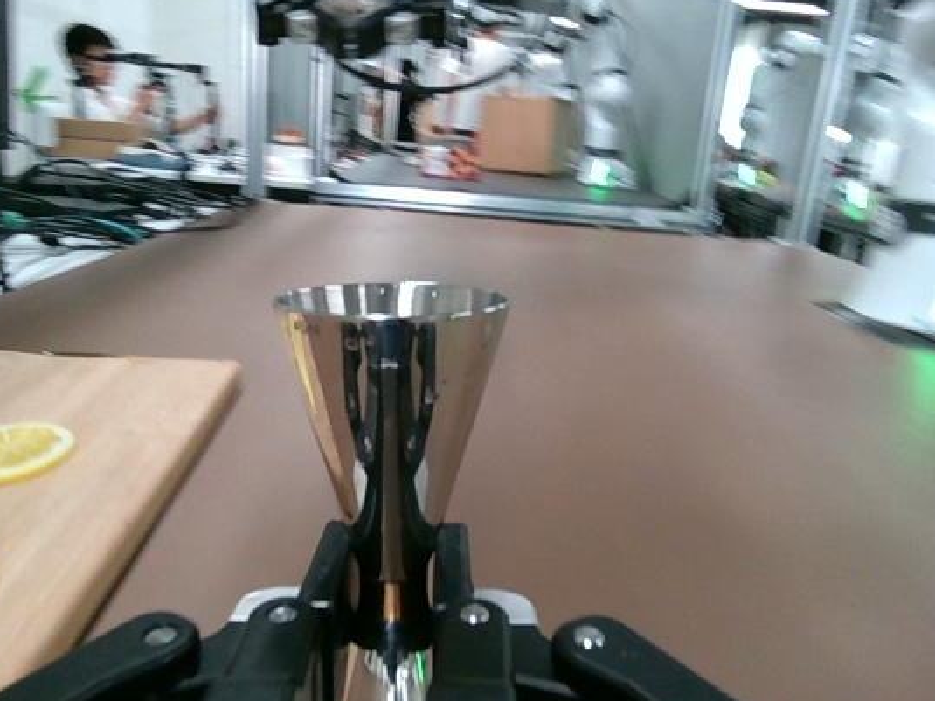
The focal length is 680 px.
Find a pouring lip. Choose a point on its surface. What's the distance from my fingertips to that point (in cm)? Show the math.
Where the fingertips would meet: pixel (395, 563), depth ~ 16.4 cm
Pouring lip: pixel (355, 299), depth ~ 14.4 cm
Forward = object depth - fingertip depth = 14.4 - 16.4 = -2.0 cm
Right of the fingertips ~ -0.7 cm
Down from the fingertips ~ -6.4 cm
Straight-line distance = sqrt(forward**2 + right**2 + down**2) = sqrt((-2.0)**2 + (-0.7)**2 + (-6.4)**2) = 6.7 cm
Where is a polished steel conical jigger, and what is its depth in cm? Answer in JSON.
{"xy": [394, 359], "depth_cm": 11.1}
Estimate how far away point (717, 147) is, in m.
2.03
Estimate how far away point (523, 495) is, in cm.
37.2
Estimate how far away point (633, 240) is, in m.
1.35
